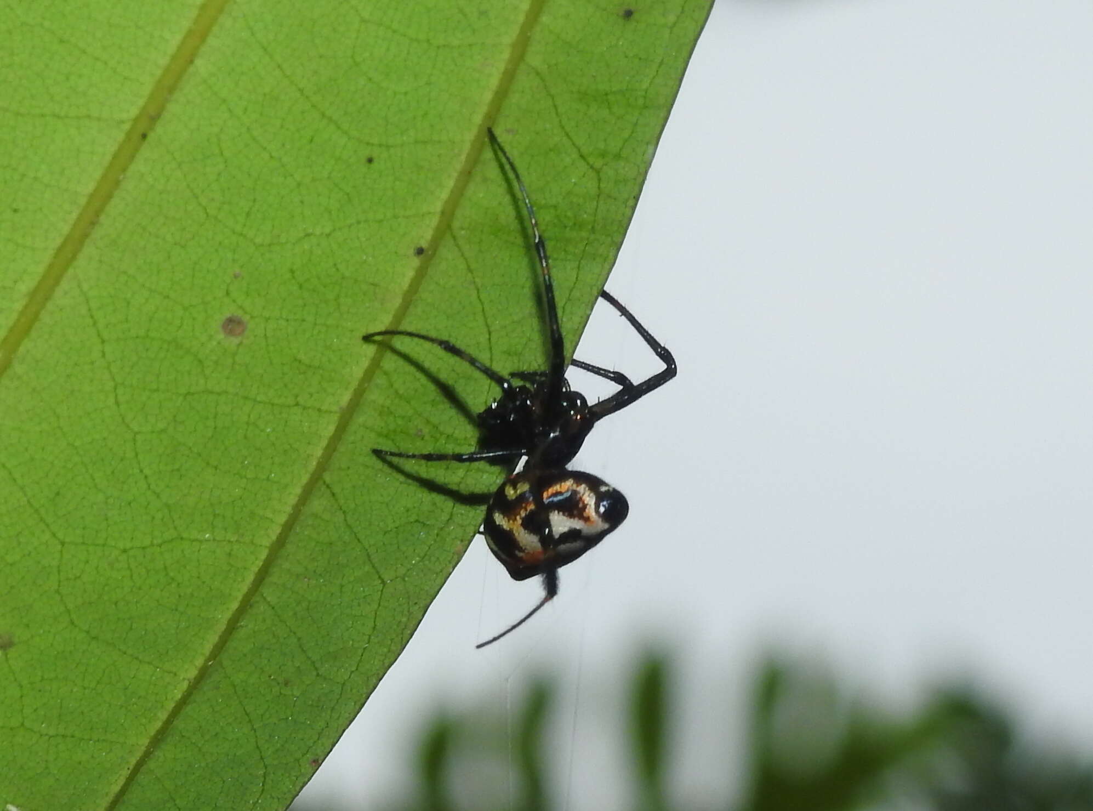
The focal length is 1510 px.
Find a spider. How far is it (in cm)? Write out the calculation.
Position in the image: (547, 443)
Endpoints: (491, 132), (535, 613)
Apparent size = √((535 - 491)² + (613 - 132)²) = 483 px
Actual size ≈ 2.2 cm
Depth = focal length · actual size / apparent size = 1510 · 2.2 / 483 = 6.9 cm
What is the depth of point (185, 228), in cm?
5.0
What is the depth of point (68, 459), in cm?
5.0
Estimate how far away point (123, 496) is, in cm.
5.1
